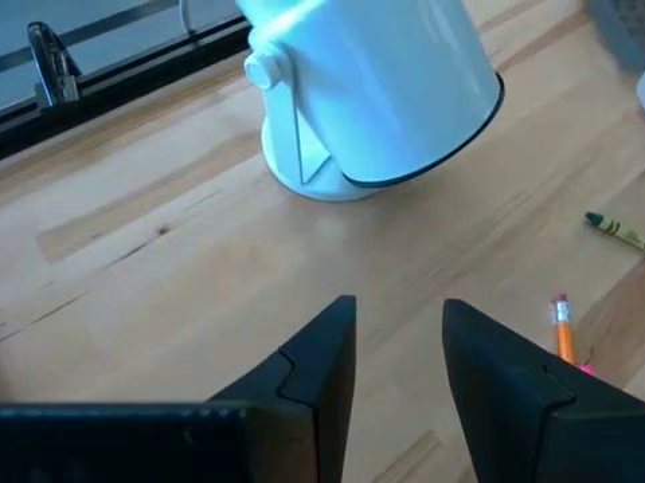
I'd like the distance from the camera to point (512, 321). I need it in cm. The depth is 25.8 cm.
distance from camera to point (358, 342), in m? Point (358, 342) sits about 0.255 m away.
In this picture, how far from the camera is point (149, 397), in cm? That's 24.5 cm.
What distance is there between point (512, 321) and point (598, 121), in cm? Somewhere around 19.5 cm.
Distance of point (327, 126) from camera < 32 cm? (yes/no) yes
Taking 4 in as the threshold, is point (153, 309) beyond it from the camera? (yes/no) yes
